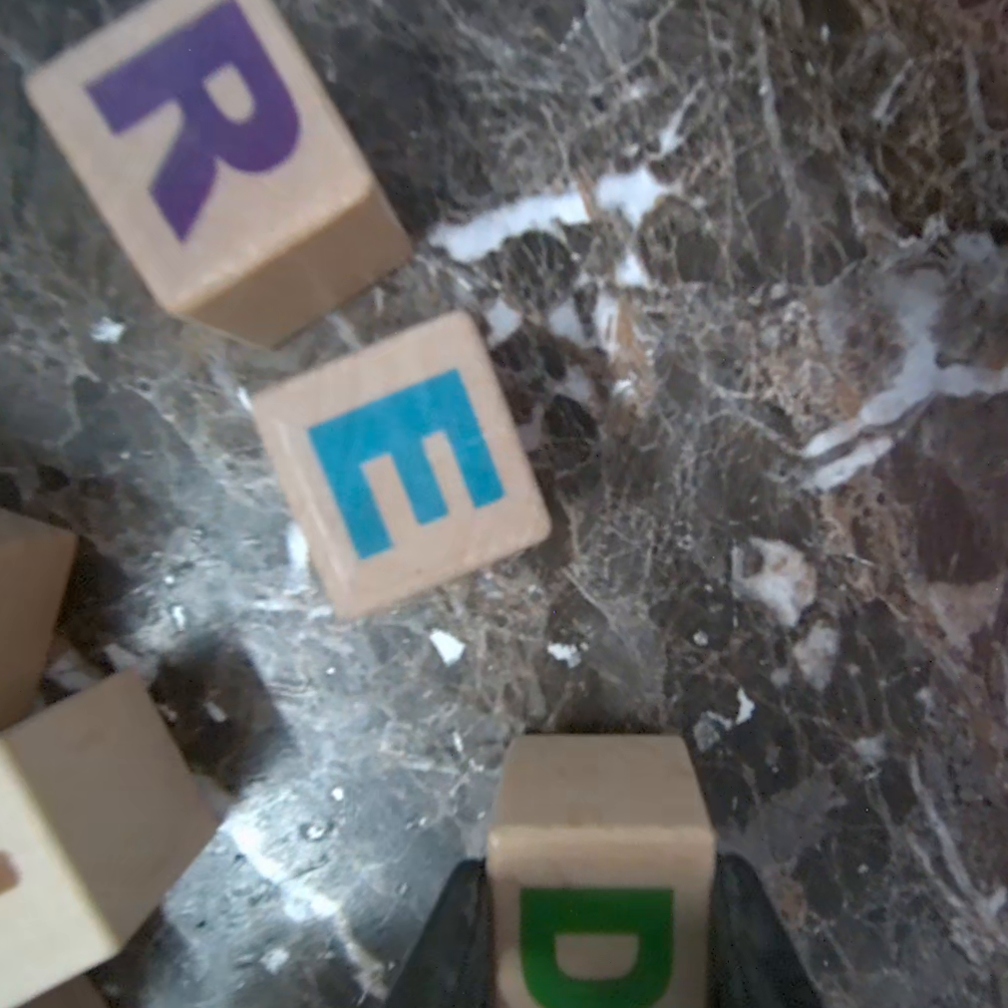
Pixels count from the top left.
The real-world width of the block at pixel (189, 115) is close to 29 millimetres.
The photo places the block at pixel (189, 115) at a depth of 78 millimetres.
